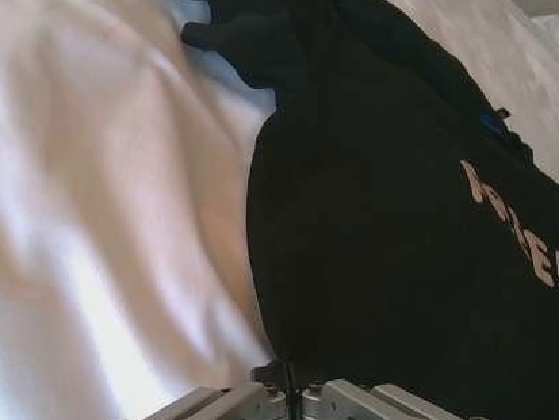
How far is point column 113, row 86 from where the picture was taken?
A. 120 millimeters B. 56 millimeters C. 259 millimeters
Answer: C
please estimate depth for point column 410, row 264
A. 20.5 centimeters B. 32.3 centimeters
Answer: B
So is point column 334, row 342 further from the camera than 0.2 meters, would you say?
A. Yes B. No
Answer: A
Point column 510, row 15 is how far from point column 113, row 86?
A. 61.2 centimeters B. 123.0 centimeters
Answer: B
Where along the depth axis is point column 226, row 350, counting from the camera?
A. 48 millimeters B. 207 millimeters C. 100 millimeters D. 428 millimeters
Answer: B
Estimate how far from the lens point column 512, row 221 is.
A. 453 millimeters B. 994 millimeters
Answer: A
